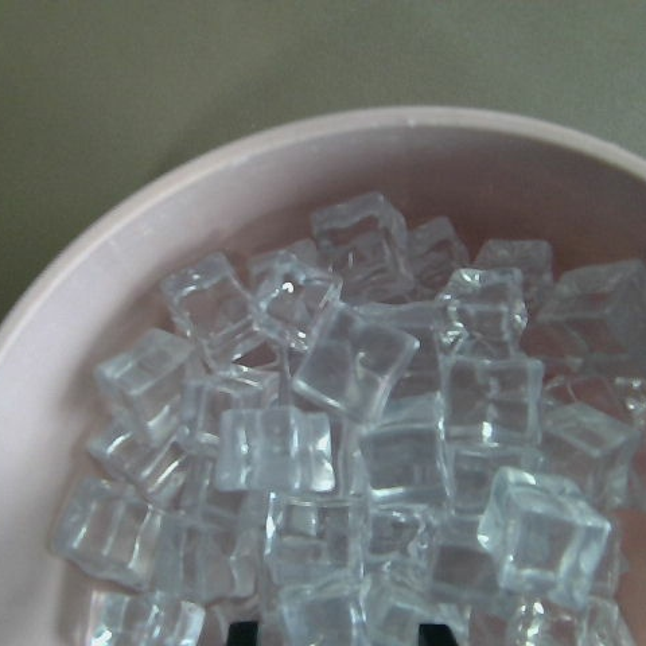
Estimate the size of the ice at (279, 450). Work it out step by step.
True span ~ 2.8 cm
Edges: (220, 450), (330, 450)
Span in pixels = 330 - 220 = 110 px
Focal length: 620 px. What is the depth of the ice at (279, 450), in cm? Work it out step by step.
Depth = focal length * true span / span in pixels = 620 * 2.8 / 110 = 15.8 cm
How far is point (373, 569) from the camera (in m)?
0.169
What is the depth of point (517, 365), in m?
0.162
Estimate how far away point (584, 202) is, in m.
0.140
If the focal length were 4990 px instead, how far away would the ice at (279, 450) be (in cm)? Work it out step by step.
Depth = focal length * true span / span in pixels = 4990 * 2.8 / 110 = 127.0 cm
